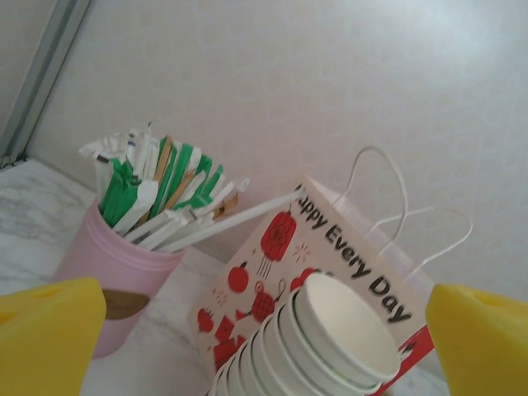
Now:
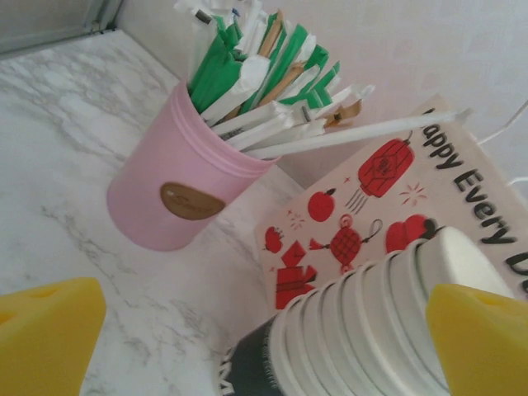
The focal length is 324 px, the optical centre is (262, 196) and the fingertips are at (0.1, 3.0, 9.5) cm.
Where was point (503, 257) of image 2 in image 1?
[367, 285]
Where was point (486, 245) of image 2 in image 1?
[356, 278]
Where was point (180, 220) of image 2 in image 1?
[109, 323]
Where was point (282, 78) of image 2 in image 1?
[179, 184]
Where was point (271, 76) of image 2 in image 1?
[170, 184]
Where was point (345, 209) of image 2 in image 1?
[257, 276]
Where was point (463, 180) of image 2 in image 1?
[331, 233]
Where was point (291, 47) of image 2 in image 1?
[182, 160]
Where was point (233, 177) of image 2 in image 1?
[151, 273]
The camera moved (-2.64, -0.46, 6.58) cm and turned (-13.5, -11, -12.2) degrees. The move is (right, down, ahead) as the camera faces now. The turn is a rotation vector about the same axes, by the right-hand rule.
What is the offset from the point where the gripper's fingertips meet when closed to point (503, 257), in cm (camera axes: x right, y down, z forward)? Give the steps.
Match in image 1: (367, 285)
Lens distortion: small
Without the rotation = (367, 285) rotated by (13.5, 11, 12.2) degrees = (420, 238)
Shift in x = 420 − 503 = -83 px
Pixels from centre = 420 − 262 = 158 px
Depth = (focal length × move right − pixels from centre × move ahead) ÷ shift = (324 × (-2.64) − 158 × 6.58) ÷ (-83) = (-855.36 − 1039.64) ÷ (-83) = -1895 ÷ (-83) = 22.8 cm
Right of the camera ≈ 17.2 cm
Down from the camera ≈ 4.4 cm
Offset = (right, down, depth) − fingertips = (17.2, 4.4, 22.8) − (0.1, 3.0, 9.5) = (17.1, 1.4, 13.3) cm
Between the fingers? no
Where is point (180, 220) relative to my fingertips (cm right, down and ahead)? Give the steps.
Match in image 1: (109, 323)
Lens distortion: small
Without the rotation = (109, 323) rotated by (13.5, 11, 12.2) degrees = (172, 211)
Shift in y = 211 − 220 = -9 px, too small to triangulate
Depth by eye ≈ 28.9 cm
Right of the camera = (x − centre x) × depth ÷ focal length = (180 − 262) × 28.9 ÷ 324 = -7.3 cm
Down from the camera = (y − centre y) × depth ÷ focal length = (220 − 196) × 28.9 ÷ 324 = 2.1 cm
Offset = (right, down, depth) − fingertips = (-7.3, 2.1, 28.9) − (0.1, 3.0, 9.5) = (-7.4, -0.9, 19.4) cm
Between the fingers? no
